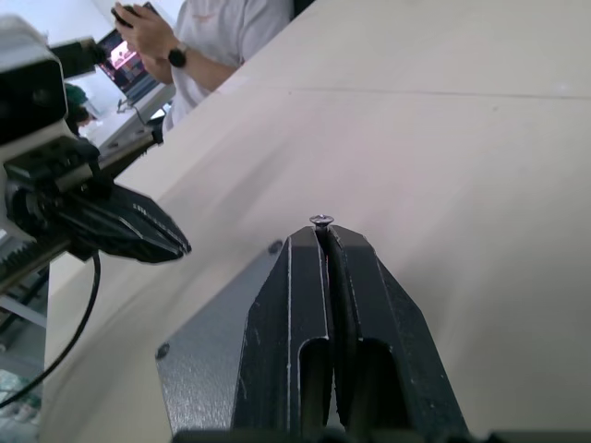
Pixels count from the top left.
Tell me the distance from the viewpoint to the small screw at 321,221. 103 millimeters
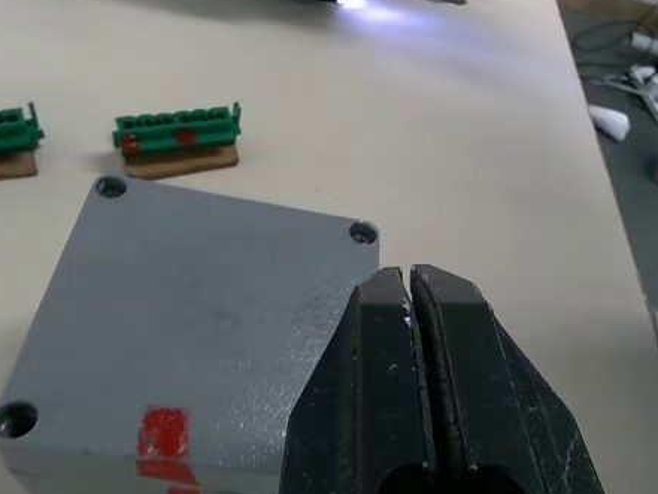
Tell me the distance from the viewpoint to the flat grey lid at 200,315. 136 millimeters
